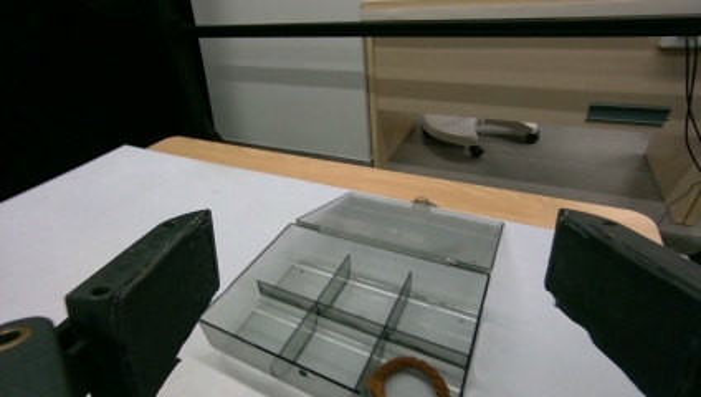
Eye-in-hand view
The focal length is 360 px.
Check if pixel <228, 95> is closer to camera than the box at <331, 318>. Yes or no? no
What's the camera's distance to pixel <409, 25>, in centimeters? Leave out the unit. 83.5
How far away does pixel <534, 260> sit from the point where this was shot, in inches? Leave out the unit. 13.2
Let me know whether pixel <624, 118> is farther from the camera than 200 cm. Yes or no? no
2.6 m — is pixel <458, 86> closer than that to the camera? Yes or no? yes
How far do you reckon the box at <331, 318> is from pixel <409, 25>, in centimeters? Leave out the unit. 75.9
